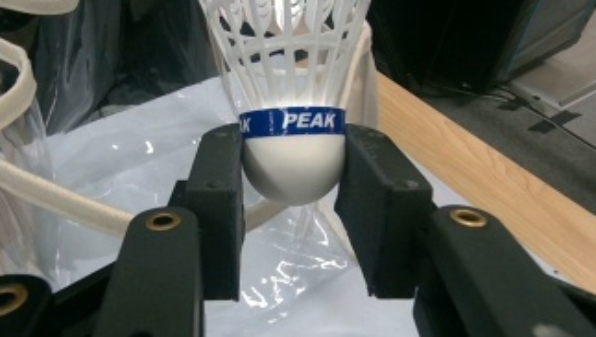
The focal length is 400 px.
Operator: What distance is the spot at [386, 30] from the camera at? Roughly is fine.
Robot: 153 centimeters
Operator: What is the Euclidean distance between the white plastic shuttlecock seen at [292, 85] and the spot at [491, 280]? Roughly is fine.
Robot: 6 centimeters
